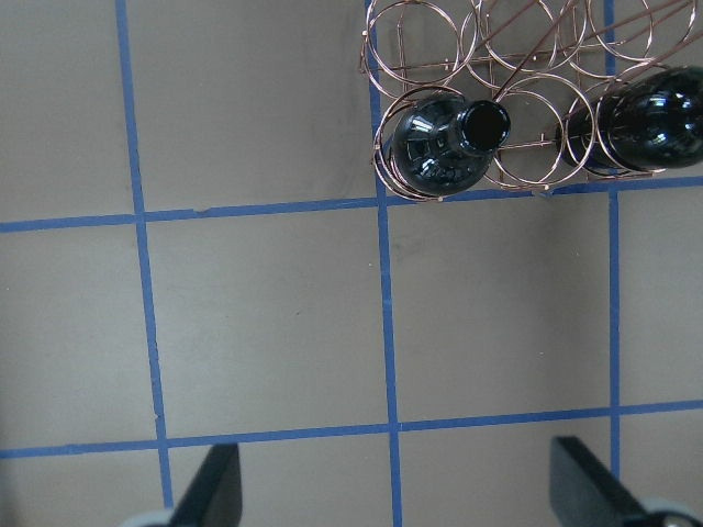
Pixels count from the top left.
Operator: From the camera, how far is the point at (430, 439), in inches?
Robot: 21.4 in
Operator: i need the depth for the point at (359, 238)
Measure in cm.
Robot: 51.9 cm
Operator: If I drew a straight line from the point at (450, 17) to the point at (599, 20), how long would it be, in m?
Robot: 0.148 m
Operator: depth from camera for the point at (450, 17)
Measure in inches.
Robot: 19.7 in
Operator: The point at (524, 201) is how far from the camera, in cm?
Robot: 51.9 cm
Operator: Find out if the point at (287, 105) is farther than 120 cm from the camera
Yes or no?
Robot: no
